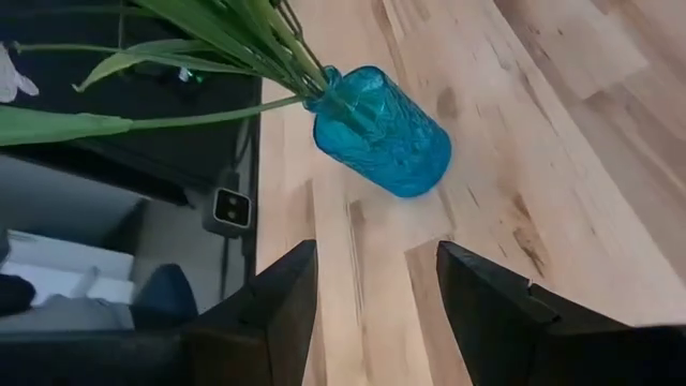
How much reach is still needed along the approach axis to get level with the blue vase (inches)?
4.5 inches
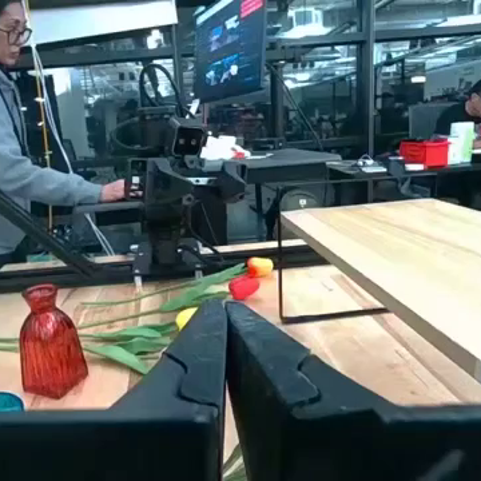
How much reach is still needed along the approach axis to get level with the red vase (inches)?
10.9 inches
